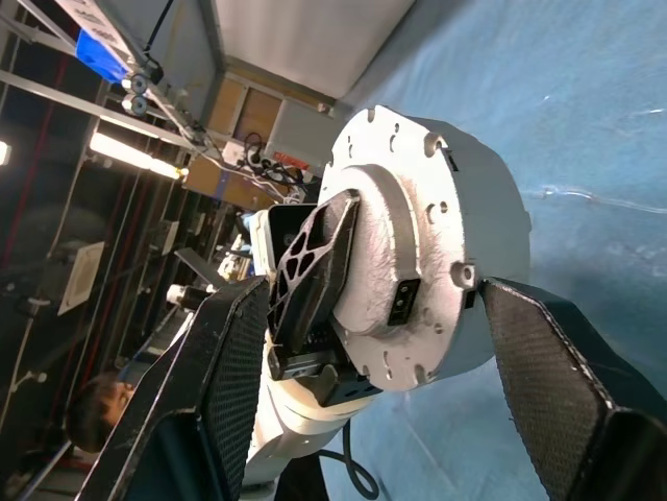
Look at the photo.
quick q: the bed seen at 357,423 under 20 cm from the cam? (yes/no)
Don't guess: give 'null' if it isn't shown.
null

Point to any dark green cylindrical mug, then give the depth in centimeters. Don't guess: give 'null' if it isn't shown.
null

Where in the image can you see any housing? Don't guess: give 'null' if it isn't shown.
416,239

Is the spot at 551,119 farther from the camera than the spot at 356,170, or is it the other way around?
That would be the spot at 551,119.

